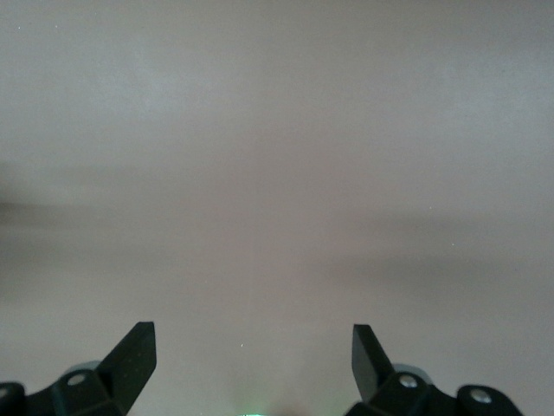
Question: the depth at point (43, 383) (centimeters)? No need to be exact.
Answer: 67 cm

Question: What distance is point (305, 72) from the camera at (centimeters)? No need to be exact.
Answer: 53 cm

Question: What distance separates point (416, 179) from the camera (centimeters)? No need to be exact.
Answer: 57 cm

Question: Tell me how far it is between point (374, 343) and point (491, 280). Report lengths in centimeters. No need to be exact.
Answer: 59 cm

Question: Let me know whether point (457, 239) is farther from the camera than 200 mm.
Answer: yes

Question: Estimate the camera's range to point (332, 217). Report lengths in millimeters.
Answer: 582 mm

